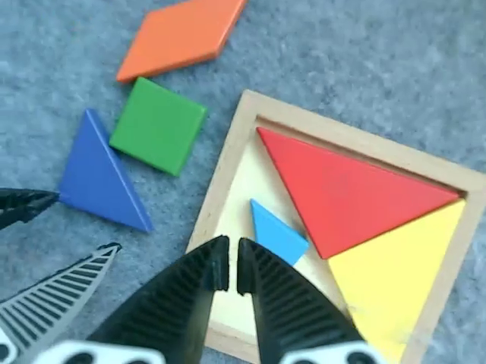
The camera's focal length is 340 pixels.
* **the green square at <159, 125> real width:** 3.4 centimetres
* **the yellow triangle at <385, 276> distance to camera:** 15.4 centimetres
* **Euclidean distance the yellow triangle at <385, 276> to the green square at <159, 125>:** 12.2 centimetres
